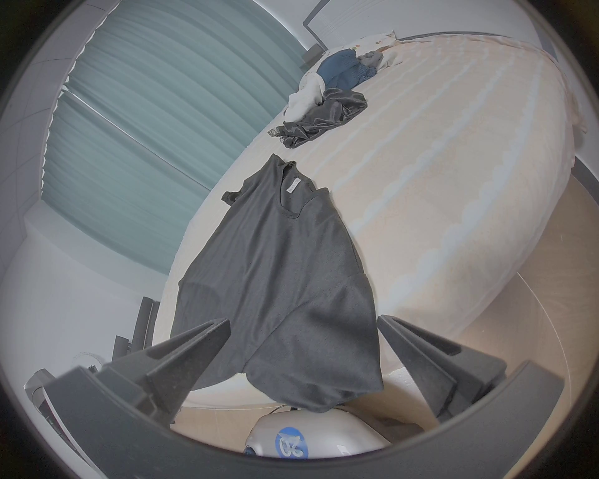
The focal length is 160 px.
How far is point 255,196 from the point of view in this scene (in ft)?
1.252

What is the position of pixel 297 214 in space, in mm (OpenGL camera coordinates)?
(-3, 38, -242)

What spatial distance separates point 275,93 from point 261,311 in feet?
5.877

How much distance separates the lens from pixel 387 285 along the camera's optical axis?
0.385ft

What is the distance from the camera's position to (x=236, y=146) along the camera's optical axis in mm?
1407

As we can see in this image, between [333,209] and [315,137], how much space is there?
24.9cm

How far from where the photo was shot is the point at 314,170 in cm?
27.7

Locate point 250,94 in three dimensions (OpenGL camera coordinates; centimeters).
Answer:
(-45.0, 133.2, -113.1)

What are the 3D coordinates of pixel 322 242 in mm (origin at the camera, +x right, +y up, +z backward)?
(25, -3, -176)

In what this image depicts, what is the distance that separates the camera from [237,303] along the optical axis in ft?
0.751

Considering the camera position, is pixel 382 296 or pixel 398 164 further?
pixel 398 164

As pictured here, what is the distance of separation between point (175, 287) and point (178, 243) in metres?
1.624

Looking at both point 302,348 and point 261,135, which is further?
point 261,135

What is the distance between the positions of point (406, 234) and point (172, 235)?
2.413 meters

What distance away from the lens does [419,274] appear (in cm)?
10.5

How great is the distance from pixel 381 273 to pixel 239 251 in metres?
0.266

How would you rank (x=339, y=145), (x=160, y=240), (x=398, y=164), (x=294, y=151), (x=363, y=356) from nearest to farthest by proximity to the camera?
(x=363, y=356) < (x=398, y=164) < (x=339, y=145) < (x=294, y=151) < (x=160, y=240)

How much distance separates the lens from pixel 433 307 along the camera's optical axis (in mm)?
90

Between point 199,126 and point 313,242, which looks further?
point 199,126

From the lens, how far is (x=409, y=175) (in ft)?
0.472

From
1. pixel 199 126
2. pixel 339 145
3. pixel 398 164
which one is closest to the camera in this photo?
pixel 398 164

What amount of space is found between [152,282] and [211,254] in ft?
7.942

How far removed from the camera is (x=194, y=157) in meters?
1.328
